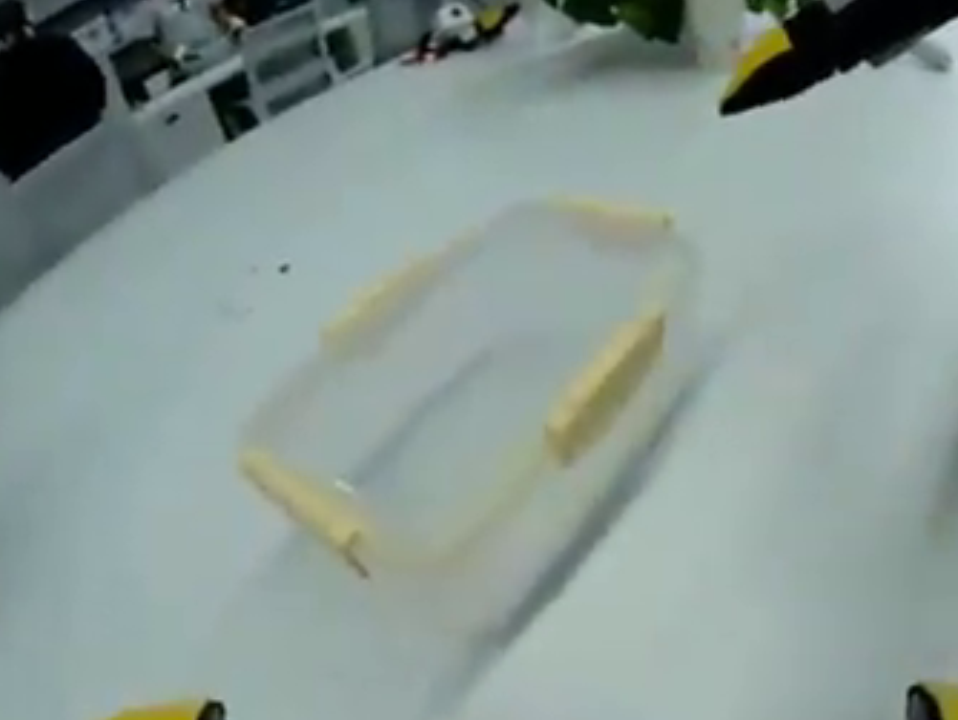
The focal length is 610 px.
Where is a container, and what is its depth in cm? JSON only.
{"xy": [468, 420], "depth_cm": 28.1}
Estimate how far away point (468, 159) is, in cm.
51.2
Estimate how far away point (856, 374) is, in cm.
26.4
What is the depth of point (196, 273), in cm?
46.6
